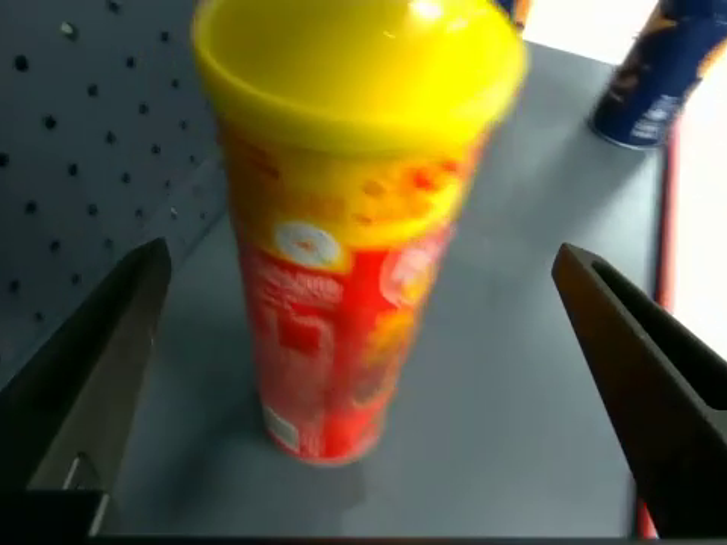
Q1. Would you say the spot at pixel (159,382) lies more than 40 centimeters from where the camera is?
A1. no

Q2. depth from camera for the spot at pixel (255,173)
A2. 11.2 centimeters

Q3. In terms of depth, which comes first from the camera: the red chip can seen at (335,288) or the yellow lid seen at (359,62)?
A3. the yellow lid

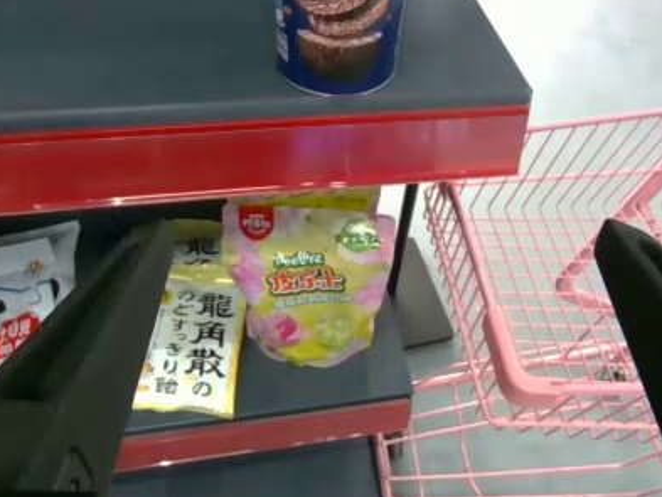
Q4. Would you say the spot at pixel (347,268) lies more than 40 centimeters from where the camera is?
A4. yes

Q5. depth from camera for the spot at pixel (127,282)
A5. 10.3 centimeters

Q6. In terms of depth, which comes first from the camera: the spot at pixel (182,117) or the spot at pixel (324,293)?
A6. the spot at pixel (182,117)

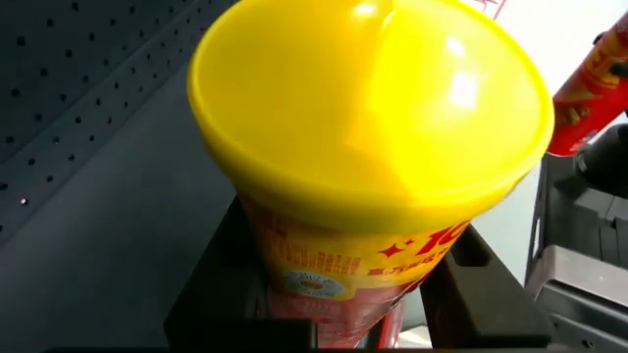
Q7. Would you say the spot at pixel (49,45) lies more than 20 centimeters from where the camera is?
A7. yes

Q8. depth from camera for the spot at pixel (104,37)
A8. 28.9 centimeters

